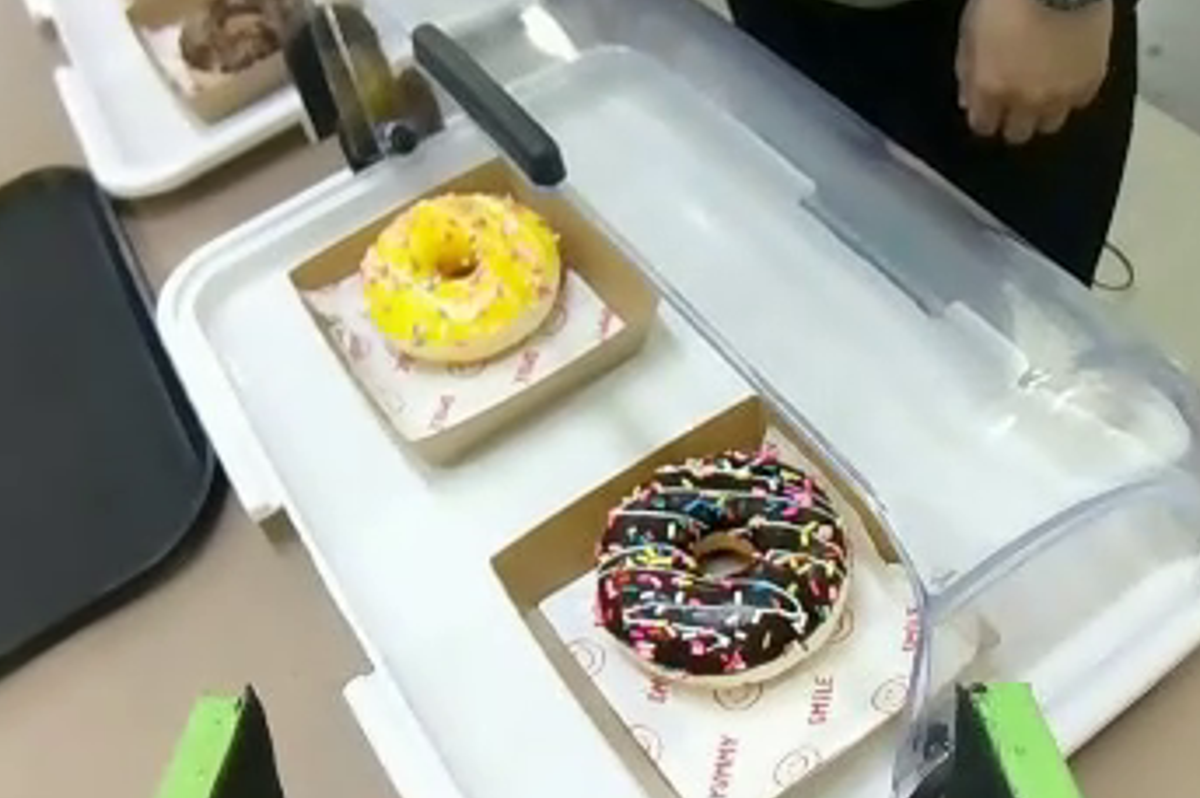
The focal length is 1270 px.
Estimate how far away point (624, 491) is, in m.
0.493
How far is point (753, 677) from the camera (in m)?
0.437
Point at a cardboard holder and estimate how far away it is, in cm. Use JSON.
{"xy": [589, 362], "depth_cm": 54.8}
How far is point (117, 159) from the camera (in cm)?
70.6
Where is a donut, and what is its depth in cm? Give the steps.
Pixel: (729, 554)
Edges: (600, 568), (848, 568)
Apparent size = 848 - 600 = 248 px
True size ≈ 9.1 cm
Depth = focal length × true size / apparent size = 1270 × 9.1 / 248 = 46.6 cm
